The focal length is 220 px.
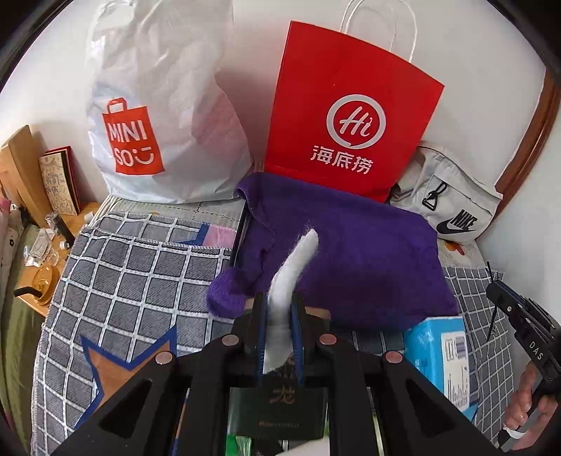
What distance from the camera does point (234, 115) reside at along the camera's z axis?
24.4 cm

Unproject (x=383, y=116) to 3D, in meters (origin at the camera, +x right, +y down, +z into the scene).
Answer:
(0.146, -0.174, 0.231)

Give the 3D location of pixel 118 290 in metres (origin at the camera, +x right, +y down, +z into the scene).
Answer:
(-0.195, 0.057, 0.208)

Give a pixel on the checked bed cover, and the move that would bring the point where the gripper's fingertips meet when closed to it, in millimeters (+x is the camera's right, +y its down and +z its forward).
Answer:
(133, 267), offset (-184, -5, 100)

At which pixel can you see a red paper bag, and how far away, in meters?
(347, 116), 0.241 meters

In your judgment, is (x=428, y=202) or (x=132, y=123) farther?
(x=428, y=202)

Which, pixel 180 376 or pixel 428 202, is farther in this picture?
pixel 428 202

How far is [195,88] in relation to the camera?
0.510 feet

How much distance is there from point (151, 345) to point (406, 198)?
18.55 inches

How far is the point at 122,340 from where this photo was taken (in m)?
0.175

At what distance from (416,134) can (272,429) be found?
39.1cm

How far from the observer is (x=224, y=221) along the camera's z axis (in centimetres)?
30.2

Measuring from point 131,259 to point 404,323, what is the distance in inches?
13.99

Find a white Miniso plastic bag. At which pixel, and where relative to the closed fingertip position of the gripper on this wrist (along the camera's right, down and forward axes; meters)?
(154, 116), offset (-0.122, -0.161, 0.030)

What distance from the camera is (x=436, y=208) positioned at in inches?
13.14

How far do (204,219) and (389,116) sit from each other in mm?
301

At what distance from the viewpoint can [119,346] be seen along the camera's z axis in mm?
170

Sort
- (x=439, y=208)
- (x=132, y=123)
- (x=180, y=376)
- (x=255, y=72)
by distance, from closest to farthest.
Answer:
(x=180, y=376)
(x=132, y=123)
(x=255, y=72)
(x=439, y=208)

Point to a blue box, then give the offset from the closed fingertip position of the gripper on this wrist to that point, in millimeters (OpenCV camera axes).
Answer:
(441, 354), offset (195, 96, 43)

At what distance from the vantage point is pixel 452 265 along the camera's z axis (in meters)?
0.352

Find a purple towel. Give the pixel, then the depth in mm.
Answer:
(350, 253), 306 mm

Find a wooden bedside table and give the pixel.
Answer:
(34, 272)

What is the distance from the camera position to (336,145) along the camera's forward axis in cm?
27.9
